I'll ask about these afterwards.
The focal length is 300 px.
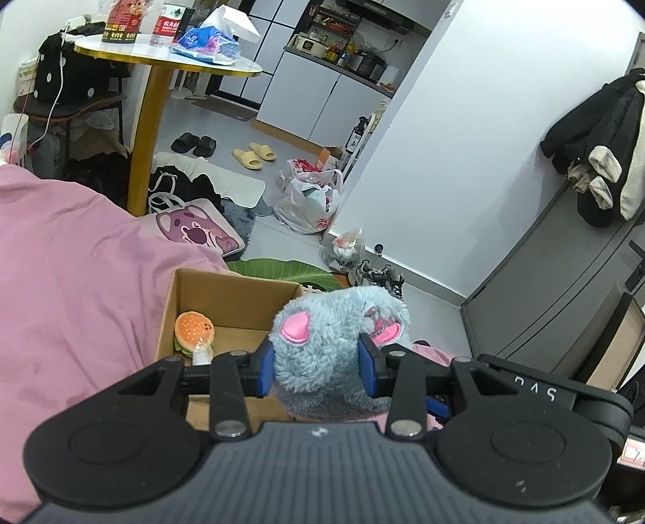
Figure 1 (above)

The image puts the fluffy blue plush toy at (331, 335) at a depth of 134 millimeters.
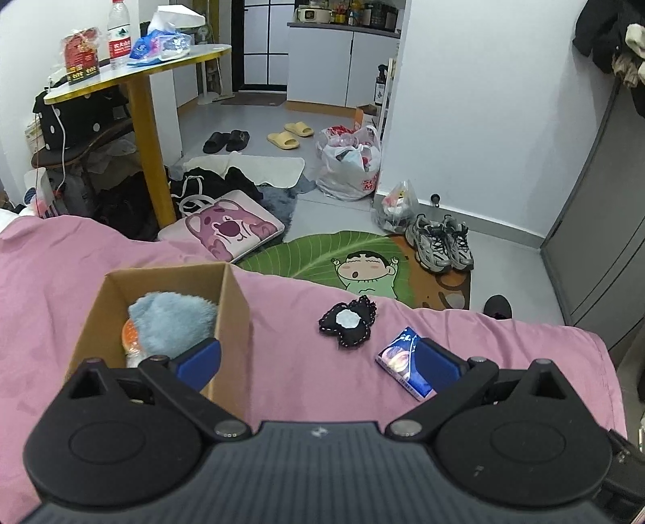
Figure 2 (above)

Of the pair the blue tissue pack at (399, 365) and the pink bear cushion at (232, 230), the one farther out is the pink bear cushion.
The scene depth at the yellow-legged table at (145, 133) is 741 millimeters.
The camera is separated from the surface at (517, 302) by 1005 millimeters.
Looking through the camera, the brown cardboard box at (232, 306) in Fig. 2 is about 268 millimeters away.
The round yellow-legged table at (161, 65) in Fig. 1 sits 436 millimeters from the camera.
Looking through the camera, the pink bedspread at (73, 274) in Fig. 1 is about 315 millimeters away.
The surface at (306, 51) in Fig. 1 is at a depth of 1879 millimeters.
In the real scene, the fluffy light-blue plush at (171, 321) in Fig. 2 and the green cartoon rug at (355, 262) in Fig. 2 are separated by 875 millimeters, point to point.
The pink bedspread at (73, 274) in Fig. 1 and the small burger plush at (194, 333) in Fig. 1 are 210 millimeters apart.
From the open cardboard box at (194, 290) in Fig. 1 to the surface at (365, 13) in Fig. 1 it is 2735 millimeters.
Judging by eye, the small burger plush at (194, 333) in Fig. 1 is 321 millimeters from the camera.
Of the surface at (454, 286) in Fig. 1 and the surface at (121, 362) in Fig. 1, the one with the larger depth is the surface at (454, 286) in Fig. 1.
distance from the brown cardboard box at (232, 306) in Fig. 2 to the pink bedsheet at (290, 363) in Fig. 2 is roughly 100 millimeters
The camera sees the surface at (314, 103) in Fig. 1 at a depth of 2137 millimeters.
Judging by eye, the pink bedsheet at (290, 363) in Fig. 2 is 320 millimeters from the camera.
